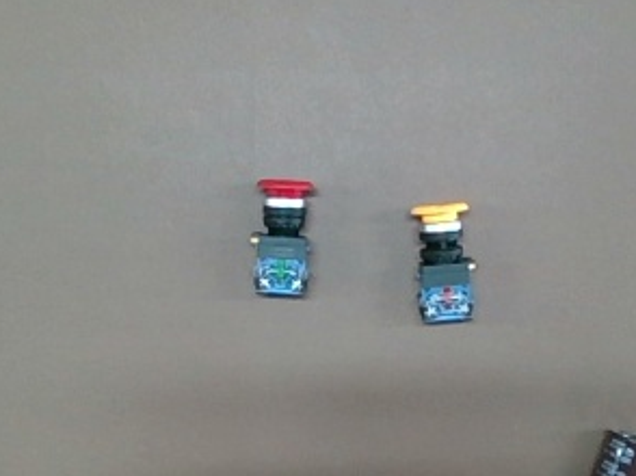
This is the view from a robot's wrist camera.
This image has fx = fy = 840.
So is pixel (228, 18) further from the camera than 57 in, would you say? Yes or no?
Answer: no
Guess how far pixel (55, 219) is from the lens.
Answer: approx. 23.5 in
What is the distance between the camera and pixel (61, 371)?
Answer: approx. 23.6 in
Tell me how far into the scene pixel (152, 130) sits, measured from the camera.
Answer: approx. 23.4 in
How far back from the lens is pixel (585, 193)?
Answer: approx. 23.0 in
